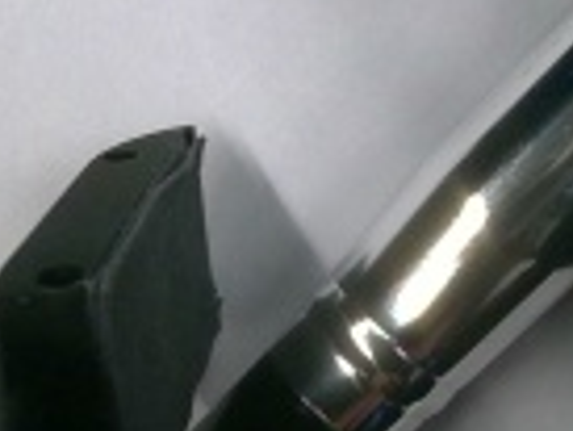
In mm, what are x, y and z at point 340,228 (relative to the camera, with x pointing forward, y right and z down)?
(105, 7, 2)

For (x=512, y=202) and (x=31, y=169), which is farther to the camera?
(x=31, y=169)

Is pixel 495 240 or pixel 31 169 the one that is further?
pixel 31 169

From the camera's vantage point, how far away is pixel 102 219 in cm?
7.8

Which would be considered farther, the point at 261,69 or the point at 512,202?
the point at 261,69

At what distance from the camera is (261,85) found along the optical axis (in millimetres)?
106

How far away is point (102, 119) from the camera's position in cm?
10.9

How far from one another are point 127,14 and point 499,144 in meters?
0.047

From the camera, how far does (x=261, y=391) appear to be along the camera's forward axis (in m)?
0.092

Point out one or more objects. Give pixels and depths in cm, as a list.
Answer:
- makeup brush (512, 215): 8.6 cm

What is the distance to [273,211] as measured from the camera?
0.348ft

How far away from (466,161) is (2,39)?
0.185 feet

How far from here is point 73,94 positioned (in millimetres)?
109

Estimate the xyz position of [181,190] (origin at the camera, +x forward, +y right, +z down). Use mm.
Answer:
(88, -10, -2)

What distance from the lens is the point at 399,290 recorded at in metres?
0.088

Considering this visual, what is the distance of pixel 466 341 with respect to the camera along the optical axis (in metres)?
0.088

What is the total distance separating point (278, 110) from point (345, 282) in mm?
25
